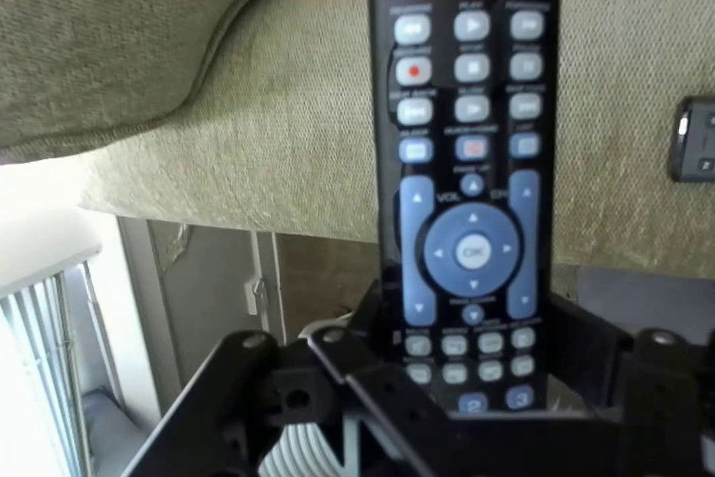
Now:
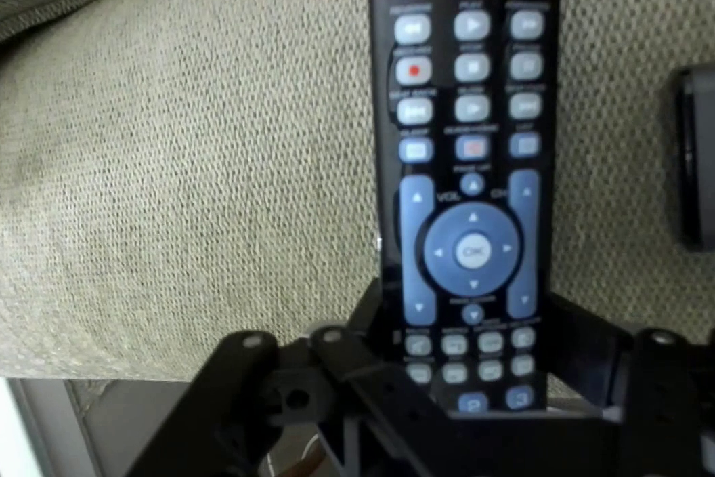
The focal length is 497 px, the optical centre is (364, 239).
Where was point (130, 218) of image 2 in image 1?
[350, 125]
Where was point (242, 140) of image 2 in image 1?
hidden
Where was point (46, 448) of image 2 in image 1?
[139, 293]
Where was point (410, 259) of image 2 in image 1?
moved
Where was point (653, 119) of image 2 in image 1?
[671, 118]
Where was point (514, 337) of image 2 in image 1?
moved
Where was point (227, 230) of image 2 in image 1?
hidden
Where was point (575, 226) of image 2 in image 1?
[620, 165]
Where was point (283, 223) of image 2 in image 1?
hidden
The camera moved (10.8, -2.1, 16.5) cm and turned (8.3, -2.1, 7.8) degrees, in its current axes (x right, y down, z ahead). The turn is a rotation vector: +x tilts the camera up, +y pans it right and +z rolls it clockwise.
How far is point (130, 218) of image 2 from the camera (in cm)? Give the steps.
In image 1: (350, 125)
Lens distortion: small
Corrected for the turn = (350, 125) rotated by (-8.3, 2.1, -7.8) degrees = (358, 200)
Parallax in x = 358 − 130 = 228 px
Pixels from centre = 358 − 364 = -6 px
Depth = (focal length × move right − pixels from centre × move ahead) / parallax = (497 × 10.8 − (-6) × 16.5) / 228 = (5367.6 − (-99)) / 228 = 5466.6 / 228 = 24.0 cm
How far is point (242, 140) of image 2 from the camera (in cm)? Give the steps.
In image 1: hidden, so can't triangulate
Estimated depth ≈ 21.0 cm
